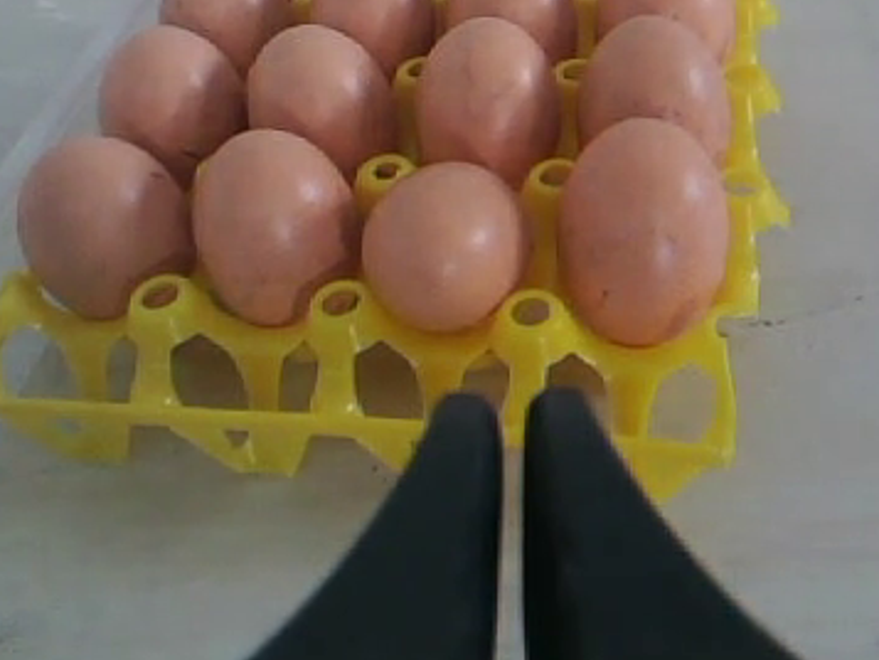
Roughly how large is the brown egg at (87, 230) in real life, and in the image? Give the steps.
Real size ~ 4.2 cm
Endpoints: (30, 268), (170, 178)
Size in pixels = sqrt((170 - 30)**2 + (268 - 178)**2) = 166 px
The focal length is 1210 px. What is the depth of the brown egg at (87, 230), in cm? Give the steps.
Distance = focal length * real size / size in pixels = 1210 * 4.2 / 166 = 30.6 cm
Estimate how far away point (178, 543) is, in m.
0.315
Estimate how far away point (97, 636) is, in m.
0.298
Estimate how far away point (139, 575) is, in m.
0.309
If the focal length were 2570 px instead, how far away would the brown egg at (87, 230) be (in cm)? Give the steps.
Distance = focal length * real size / size in pixels = 2570 * 4.2 / 166 = 65.0 cm
